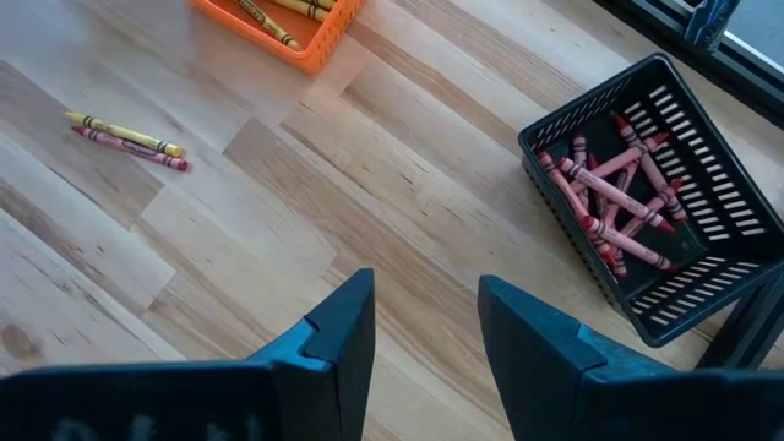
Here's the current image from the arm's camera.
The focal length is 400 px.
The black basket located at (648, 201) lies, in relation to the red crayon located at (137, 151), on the right side of it in the image.
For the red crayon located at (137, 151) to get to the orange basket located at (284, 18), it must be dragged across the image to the right.
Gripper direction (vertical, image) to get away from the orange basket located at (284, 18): down.
